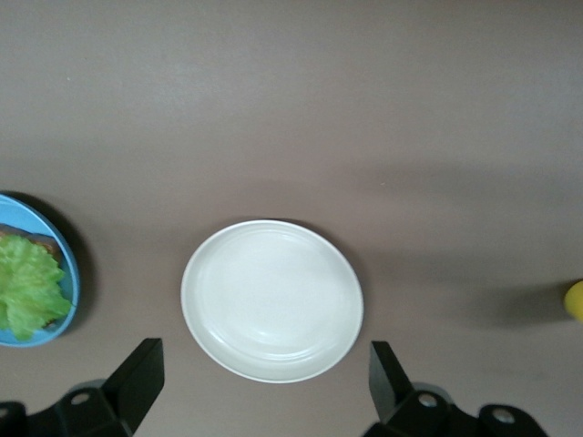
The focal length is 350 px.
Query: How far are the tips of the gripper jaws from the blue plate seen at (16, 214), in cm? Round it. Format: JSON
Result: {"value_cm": 40}
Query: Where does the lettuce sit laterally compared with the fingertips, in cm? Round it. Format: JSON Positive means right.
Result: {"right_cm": -29}
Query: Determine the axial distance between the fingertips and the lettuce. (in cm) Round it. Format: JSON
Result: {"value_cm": 24}
